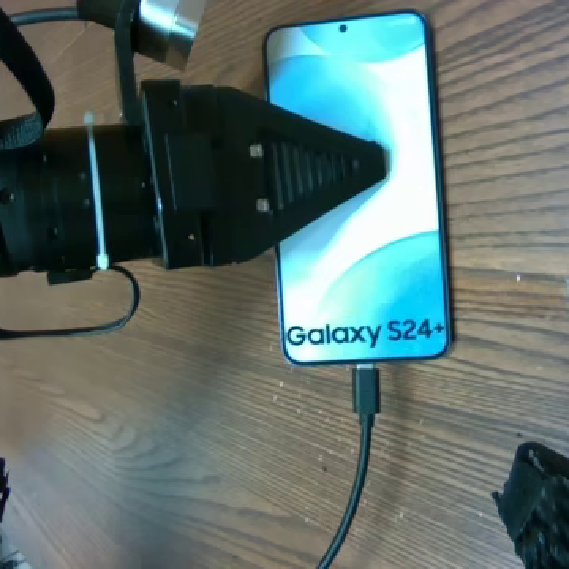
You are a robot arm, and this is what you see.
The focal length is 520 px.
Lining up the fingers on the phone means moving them 3.9 centimeters right and 6.3 centimeters up.
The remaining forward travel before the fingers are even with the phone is 18.1 centimeters.
